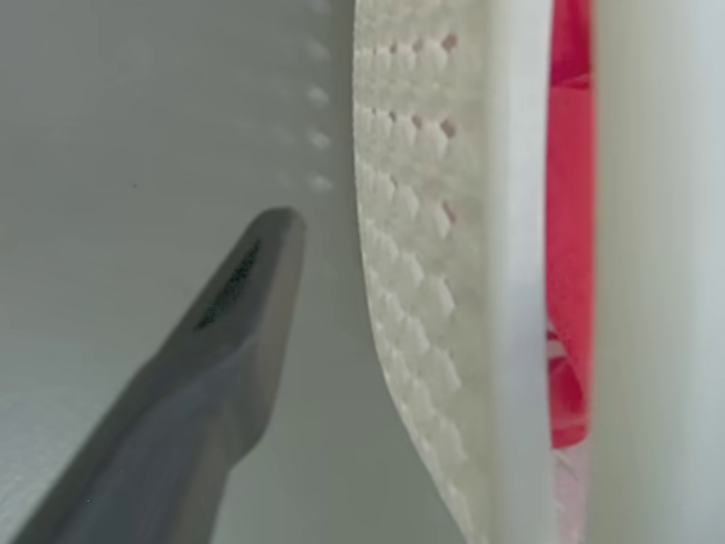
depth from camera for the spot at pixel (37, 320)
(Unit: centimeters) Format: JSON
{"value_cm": 18.1}
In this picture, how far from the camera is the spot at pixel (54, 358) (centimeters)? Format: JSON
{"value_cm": 18.3}
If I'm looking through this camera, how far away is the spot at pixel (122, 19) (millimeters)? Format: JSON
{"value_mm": 171}
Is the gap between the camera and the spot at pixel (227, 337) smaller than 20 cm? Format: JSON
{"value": true}
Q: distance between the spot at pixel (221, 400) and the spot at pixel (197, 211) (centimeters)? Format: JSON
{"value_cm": 11.0}
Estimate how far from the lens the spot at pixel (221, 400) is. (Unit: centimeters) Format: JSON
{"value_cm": 8.1}
